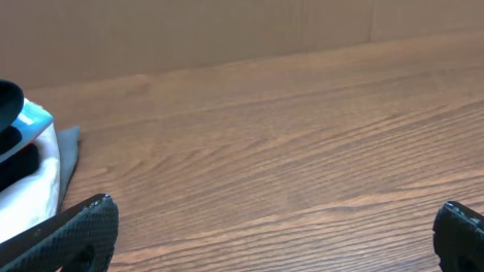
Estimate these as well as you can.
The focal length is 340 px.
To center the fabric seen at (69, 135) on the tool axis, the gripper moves 25 cm to the left and 14 cm down.
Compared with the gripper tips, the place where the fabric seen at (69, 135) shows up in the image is higher.
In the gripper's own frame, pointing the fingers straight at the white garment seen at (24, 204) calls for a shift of 21 cm to the left and 13 cm down.
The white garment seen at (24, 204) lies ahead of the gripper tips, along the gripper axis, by 13 cm.
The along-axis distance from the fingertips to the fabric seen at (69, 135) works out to 26 cm.
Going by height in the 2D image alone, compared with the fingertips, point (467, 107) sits higher.
